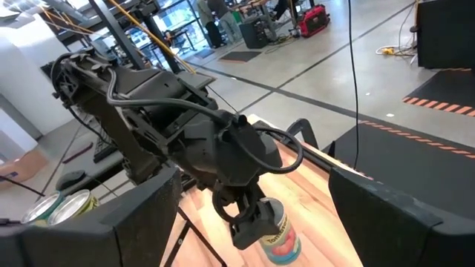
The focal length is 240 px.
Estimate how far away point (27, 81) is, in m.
4.924
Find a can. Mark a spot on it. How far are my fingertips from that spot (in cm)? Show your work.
Where the fingertips would meet: pixel (258, 176), depth: about 10.9 cm
Can: pixel (82, 202), depth: about 37.1 cm
Ahead = object depth - fingertip depth = 37.1 - 10.9 = 26.2 cm
Right of the fingertips: about -24.8 cm
Down from the fingertips: about 8.6 cm
Distance = sqrt(ahead^2 + right^2 + down^2) = sqrt(26.2^2 + (-24.8)^2 + 8.6^2) = 37.1 cm
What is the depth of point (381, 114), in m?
1.889
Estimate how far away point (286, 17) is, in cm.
508.8
